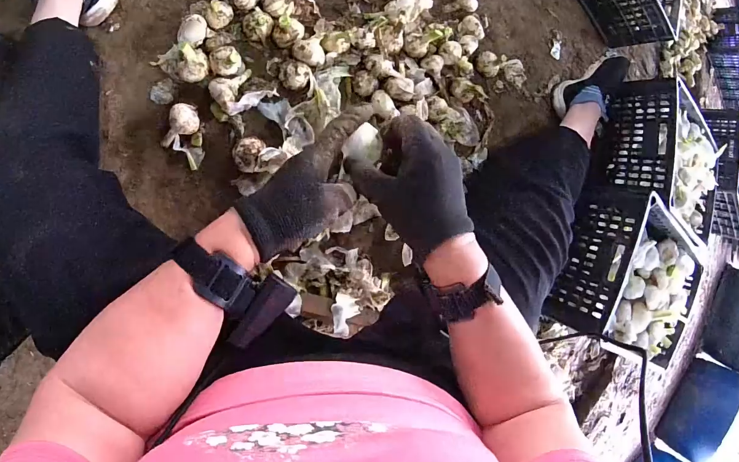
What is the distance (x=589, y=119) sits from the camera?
64.3 centimetres

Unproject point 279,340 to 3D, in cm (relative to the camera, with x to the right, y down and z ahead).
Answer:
(-8.1, 10.1, 33.1)

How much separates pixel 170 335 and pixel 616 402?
128.1 cm

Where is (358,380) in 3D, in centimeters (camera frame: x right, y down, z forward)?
(-0.6, 11.9, 28.6)

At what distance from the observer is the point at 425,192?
329 millimetres

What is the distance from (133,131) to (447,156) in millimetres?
448

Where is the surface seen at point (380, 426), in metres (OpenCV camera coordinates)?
(0.010, 0.123, 0.216)

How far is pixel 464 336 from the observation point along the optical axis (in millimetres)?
328

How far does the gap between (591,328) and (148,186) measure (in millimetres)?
761

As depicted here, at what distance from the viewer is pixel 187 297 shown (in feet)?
0.827

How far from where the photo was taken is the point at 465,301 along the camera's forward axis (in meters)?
0.320

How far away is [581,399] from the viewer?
3.107 ft

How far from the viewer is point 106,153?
0.465 metres

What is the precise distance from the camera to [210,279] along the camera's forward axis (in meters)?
0.262

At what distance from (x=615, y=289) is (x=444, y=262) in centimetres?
45.6

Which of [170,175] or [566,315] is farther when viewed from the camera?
[566,315]

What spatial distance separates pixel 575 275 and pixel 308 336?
0.565 meters

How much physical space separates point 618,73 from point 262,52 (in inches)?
30.01

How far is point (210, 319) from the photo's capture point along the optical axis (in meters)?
0.268
